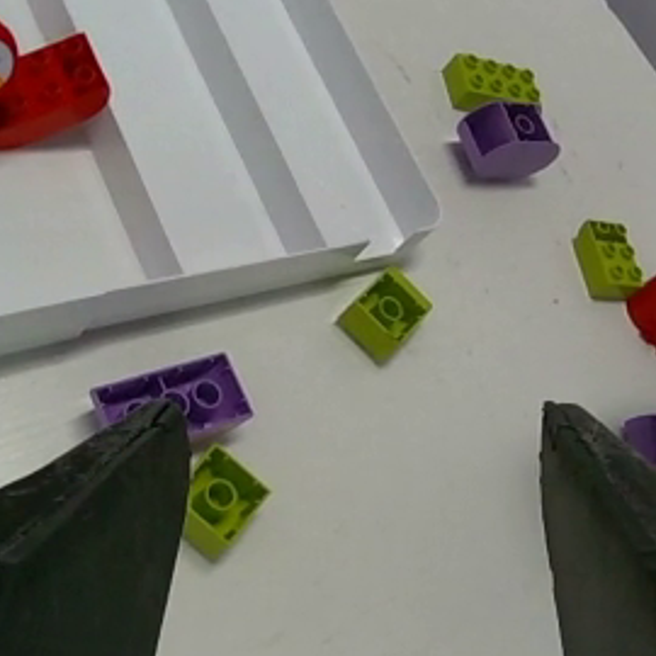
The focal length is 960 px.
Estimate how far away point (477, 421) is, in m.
0.510
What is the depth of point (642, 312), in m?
0.612
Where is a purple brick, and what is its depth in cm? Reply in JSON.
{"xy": [506, 146], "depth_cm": 57.5}
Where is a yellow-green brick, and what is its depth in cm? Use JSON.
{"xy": [603, 251], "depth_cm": 60.7}
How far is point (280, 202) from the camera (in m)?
0.491
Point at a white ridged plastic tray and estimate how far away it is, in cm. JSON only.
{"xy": [244, 166], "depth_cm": 50.2}
